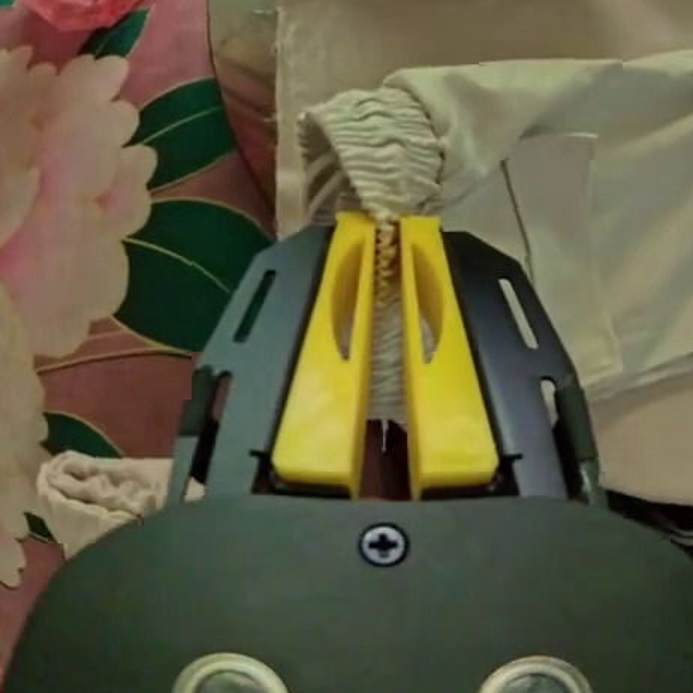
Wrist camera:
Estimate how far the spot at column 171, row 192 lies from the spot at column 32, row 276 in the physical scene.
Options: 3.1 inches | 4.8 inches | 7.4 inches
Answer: 7.4 inches
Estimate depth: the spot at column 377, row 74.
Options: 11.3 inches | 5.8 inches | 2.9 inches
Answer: 11.3 inches
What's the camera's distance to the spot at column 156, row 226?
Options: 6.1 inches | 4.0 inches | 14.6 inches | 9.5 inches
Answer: 14.6 inches
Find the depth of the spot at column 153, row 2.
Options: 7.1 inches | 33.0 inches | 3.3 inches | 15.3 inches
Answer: 15.3 inches
